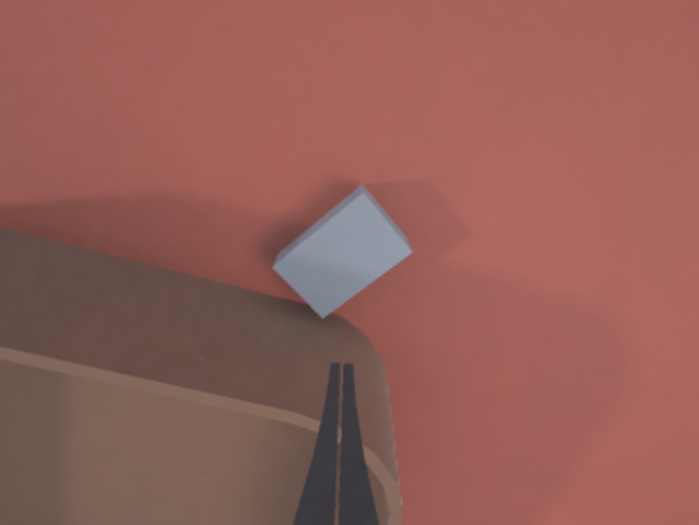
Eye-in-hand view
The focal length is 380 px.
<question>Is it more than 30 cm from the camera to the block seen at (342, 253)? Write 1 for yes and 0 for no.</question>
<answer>0</answer>
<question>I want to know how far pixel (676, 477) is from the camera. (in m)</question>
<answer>0.244 m</answer>
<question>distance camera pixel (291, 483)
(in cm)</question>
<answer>24.6 cm</answer>
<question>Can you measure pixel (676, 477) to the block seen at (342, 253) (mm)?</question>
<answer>265 mm</answer>
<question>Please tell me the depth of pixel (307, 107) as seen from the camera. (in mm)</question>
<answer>163 mm</answer>
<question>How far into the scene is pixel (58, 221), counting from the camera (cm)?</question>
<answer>18.4 cm</answer>
